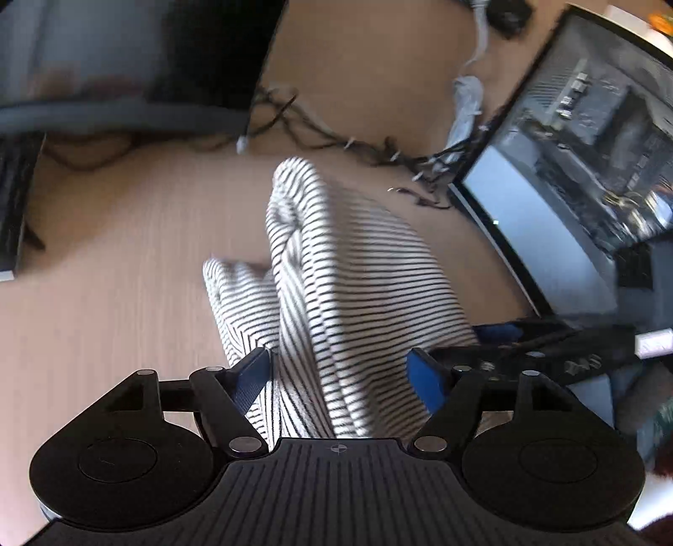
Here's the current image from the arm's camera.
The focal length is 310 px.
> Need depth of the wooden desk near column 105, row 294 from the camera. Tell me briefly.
The wooden desk near column 105, row 294 has a depth from the camera of 0.177 m.
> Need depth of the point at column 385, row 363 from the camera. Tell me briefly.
The point at column 385, row 363 has a depth from the camera of 0.138 m.
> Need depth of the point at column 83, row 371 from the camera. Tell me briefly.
The point at column 83, row 371 has a depth from the camera of 0.140 m.
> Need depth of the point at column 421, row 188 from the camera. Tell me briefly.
The point at column 421, row 188 has a depth from the camera of 0.467 m.
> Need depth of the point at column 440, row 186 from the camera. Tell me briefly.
The point at column 440, row 186 has a depth from the camera of 0.484 m.
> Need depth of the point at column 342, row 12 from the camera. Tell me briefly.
The point at column 342, row 12 has a depth from the camera of 0.285 m.
